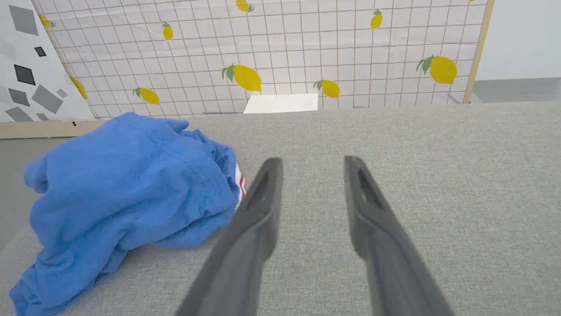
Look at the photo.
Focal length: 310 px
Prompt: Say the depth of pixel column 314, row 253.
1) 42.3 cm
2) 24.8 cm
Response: 2)

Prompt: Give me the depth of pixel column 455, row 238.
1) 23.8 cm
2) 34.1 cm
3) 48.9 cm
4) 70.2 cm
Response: 1)

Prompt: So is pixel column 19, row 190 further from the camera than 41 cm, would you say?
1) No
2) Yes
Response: 2)

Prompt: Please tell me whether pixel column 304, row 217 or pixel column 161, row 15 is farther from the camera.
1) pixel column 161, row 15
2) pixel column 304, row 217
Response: 1)

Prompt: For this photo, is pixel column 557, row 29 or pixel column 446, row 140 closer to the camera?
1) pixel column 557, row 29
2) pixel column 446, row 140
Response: 2)

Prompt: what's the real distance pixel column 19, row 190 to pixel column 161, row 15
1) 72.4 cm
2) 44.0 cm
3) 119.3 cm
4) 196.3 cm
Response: 1)

